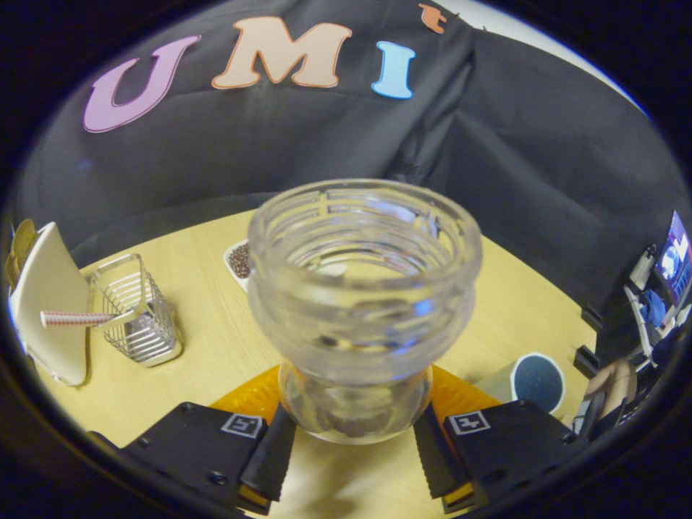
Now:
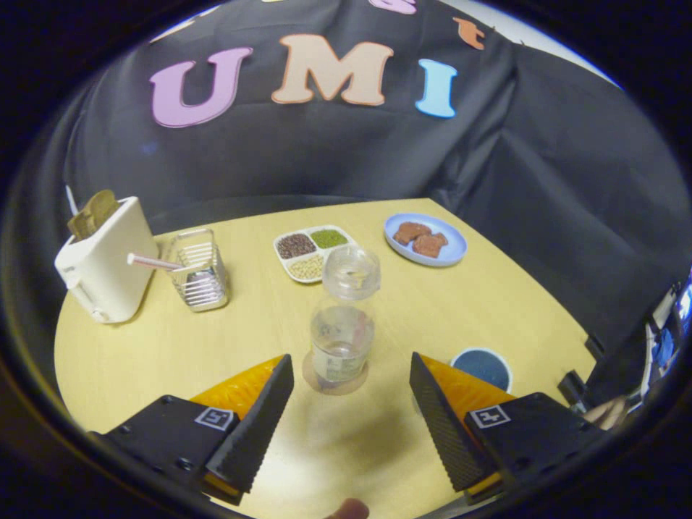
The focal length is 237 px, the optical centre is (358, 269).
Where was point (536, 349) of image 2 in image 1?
[549, 337]
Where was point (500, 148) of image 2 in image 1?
[455, 128]
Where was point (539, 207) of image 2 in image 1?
[502, 186]
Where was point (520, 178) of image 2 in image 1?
[478, 158]
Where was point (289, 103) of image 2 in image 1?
[231, 89]
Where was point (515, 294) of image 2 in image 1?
[511, 281]
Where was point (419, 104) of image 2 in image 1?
[375, 86]
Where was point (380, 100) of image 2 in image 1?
[333, 82]
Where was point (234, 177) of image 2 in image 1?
[170, 182]
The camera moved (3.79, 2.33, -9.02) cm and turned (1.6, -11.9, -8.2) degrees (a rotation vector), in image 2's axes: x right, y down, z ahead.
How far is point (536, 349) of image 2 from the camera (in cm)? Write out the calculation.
Match in image 1: (549, 337)
Lens distortion: too large to triangulate
Depth: about 29.4 cm
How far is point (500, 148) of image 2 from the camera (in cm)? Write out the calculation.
Match in image 1: (455, 128)
Lens distortion: too large to triangulate
Depth: about 82.1 cm
